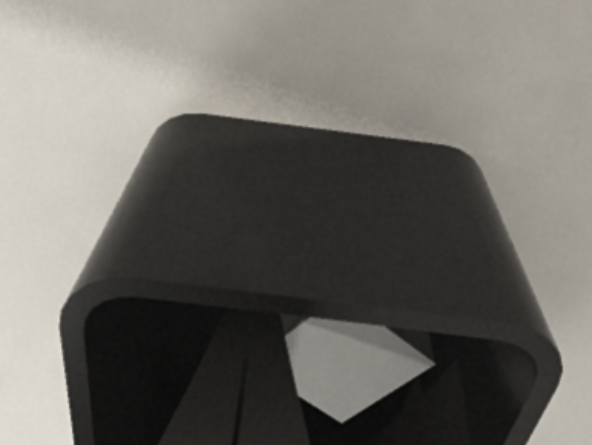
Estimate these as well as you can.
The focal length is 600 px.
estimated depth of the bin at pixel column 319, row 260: 4.4 inches
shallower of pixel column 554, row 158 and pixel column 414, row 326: pixel column 414, row 326
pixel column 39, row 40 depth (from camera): 5.7 inches
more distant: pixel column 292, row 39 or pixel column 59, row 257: pixel column 59, row 257
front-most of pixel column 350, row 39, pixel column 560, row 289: pixel column 350, row 39
